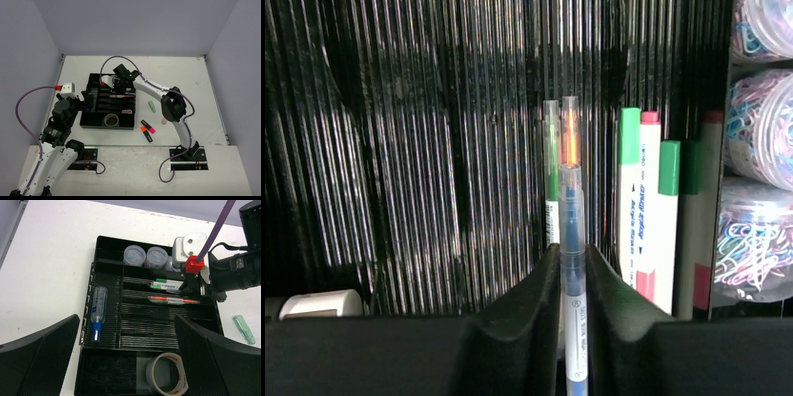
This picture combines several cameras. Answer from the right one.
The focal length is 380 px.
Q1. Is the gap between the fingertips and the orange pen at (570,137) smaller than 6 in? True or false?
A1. True

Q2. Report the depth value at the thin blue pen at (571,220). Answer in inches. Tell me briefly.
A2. The thin blue pen at (571,220) has a depth from the camera of 5.3 in.

